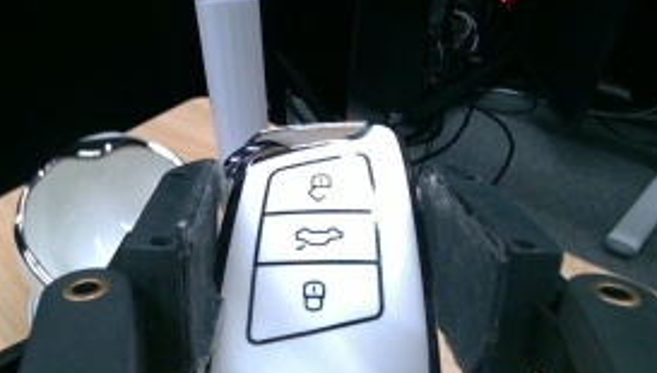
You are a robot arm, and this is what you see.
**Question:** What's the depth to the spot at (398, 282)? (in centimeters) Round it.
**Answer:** 9 cm

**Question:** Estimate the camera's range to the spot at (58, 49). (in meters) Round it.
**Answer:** 0.93 m

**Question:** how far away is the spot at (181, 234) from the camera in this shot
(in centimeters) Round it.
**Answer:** 7 cm

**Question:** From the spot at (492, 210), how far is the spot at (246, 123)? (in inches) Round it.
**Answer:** 4 in

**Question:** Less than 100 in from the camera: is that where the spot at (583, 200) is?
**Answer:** yes

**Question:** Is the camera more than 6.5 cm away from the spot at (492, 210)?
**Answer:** yes

